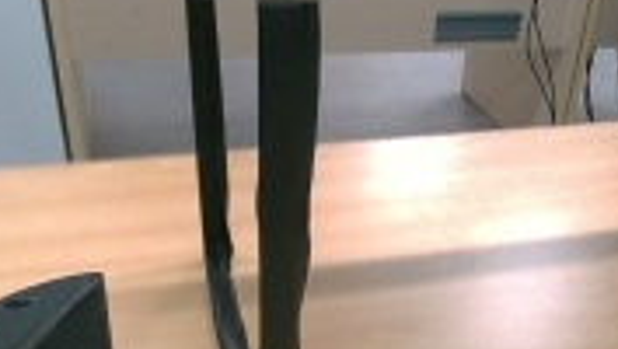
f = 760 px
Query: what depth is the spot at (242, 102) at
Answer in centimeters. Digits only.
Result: 175.6
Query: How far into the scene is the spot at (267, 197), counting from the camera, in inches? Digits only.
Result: 9.6
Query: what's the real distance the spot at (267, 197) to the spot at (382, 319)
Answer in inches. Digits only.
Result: 6.8
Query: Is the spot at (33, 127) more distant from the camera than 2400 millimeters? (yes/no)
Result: no
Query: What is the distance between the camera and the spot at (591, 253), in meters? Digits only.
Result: 0.459
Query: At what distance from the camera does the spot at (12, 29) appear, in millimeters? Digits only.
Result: 1519
